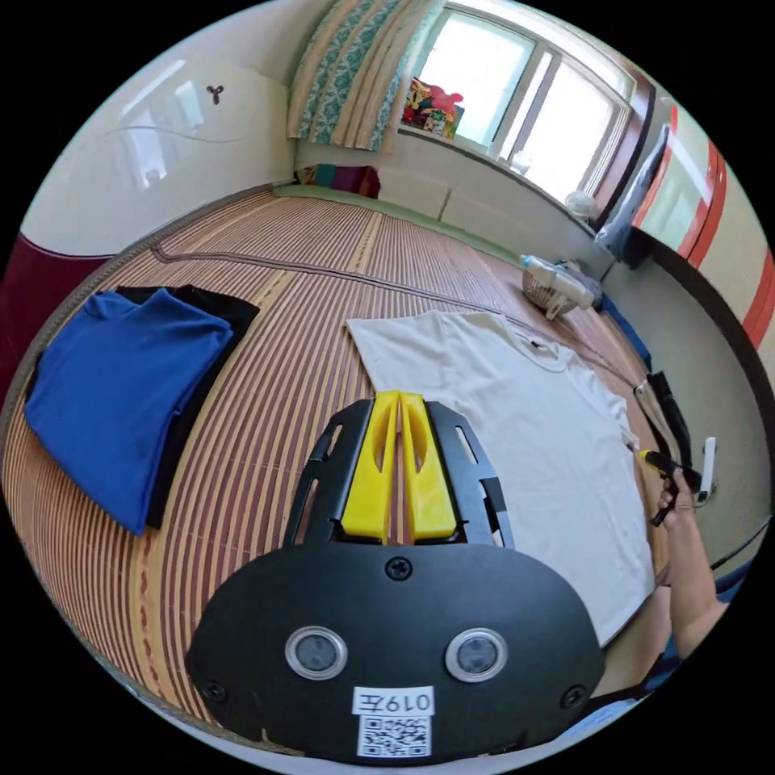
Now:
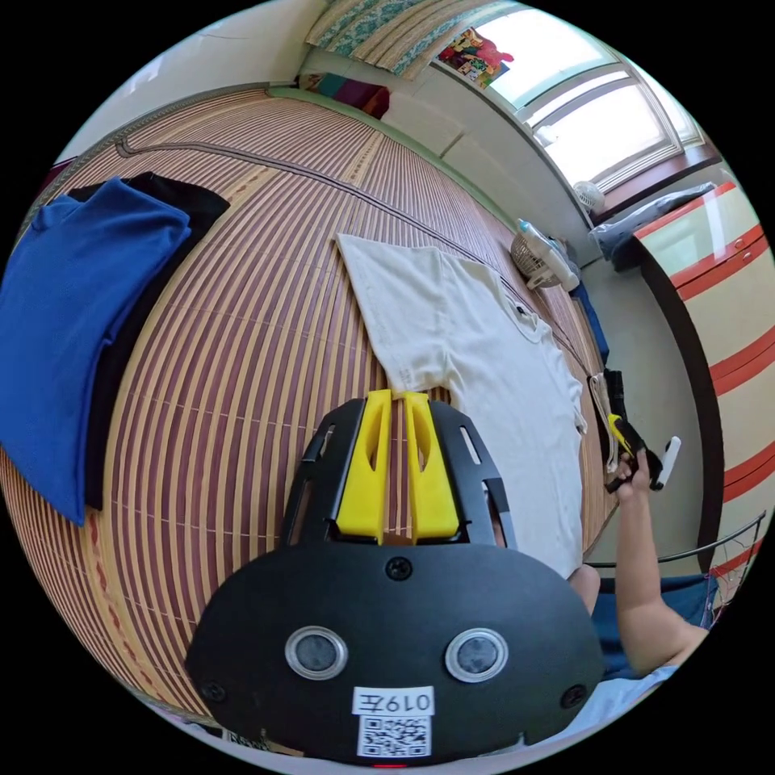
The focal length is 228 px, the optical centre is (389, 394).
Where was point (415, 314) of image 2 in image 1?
[420, 374]
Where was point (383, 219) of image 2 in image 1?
[387, 297]
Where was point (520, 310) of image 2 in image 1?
[535, 344]
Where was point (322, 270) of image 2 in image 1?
[337, 351]
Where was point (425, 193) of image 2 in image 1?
[425, 260]
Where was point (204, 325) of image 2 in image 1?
[249, 403]
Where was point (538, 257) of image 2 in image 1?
[547, 286]
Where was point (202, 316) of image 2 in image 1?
[247, 396]
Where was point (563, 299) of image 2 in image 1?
[590, 317]
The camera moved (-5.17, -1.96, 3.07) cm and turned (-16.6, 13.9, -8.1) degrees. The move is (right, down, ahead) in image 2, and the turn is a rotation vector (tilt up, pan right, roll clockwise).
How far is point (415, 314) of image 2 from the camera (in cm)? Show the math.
Same point in image 1: (420, 374)
Lens distortion: small
Corrected for the turn = (420, 374) rotated by (16.6, -13.9, 8.1) degrees = (372, 305)
Disparity in x = 372 - 415 = -43 px
Pixels from centre = 372 - 389 = -17 px
Depth = (focal length * move right - pixels from centre * move ahead) / disparity = (228 * (-5.17) - (-17) * 3.07) / (-43) = (-1178.76 - (-52.19)) / (-43) = -1126.57 / (-43) = 26.2 cm
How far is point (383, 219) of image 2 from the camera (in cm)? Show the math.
Same point in image 1: (387, 297)
Lens distortion: too large to triangulate
Depth by eye ≈ 31.1 cm
